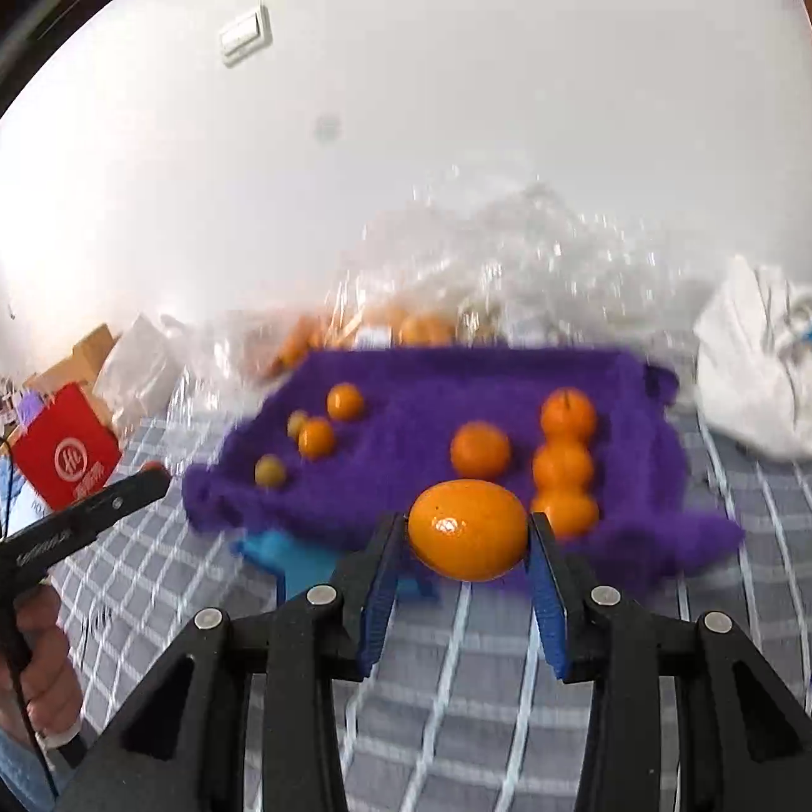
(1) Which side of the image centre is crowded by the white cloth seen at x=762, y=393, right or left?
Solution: right
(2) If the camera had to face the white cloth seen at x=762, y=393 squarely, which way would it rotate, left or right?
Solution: right
